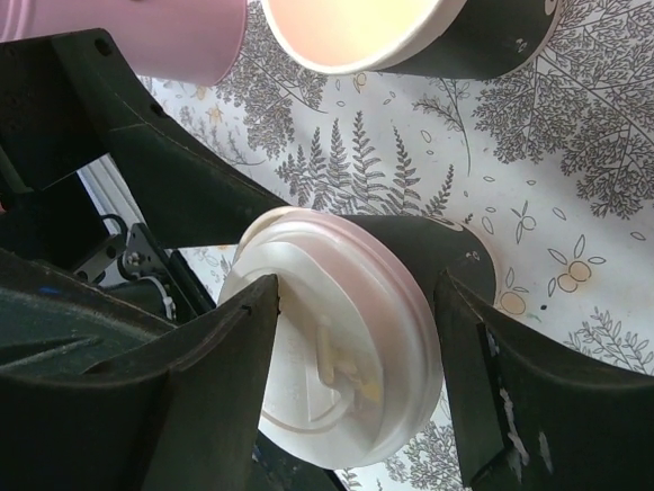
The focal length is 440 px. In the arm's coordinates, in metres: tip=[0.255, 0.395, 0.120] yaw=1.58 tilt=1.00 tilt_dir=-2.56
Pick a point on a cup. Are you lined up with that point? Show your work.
Cup: at (451, 15)
Going straight down, the gripper lands at: (356, 284)
Error right in the picture ≈ 0.033 m
Error up in the picture ≈ 0.081 m
Picture right, in the arm's axes = (cos(yaw), sin(yaw)) = (cos(1.58), sin(1.58)) = (-0.009, 1.000)
Picture up, in the arm's axes = (-sin(yaw), cos(yaw)) = (-1.000, -0.009)
Move = error right * picture right + error up * picture up = 0.033 * (-0.009, 1.000) + 0.081 * (-1.000, -0.009) = (-0.081, 0.032) m
Goal = tip + move = (0.255, 0.395) + (-0.081, 0.032) = (0.174, 0.427) m
Length of the move = sqrt((-0.081)^2 + 0.032^2) = 0.087 m
Lined up (within 0.02 m)? 0.087 >= 0.02, so no
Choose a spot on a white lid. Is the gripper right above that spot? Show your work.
White lid: at (356, 375)
Going straight down, the gripper lands at: (356, 284)
Error right in the picture ≈ 0.010 m
Error up in the picture ≈ -0.025 m
Picture right, in the arm's axes = (cos(yaw), sin(yaw)) = (cos(1.58), sin(1.58)) = (-0.009, 1.000)
Picture up, in the arm's axes = (-sin(yaw), cos(yaw)) = (-1.000, -0.009)
Move = error right * picture right + error up * picture up = 0.010 * (-0.009, 1.000) + (-0.025) * (-1.000, -0.009) = (0.025, 0.010) m
Goal = tip + move = (0.255, 0.395) + (0.025, 0.010) = (0.280, 0.405) m
Length of the move = sqrt(0.025^2 + 0.010^2) = 0.027 m
Lined up (within 0.02 m)? 0.027 >= 0.02, so no
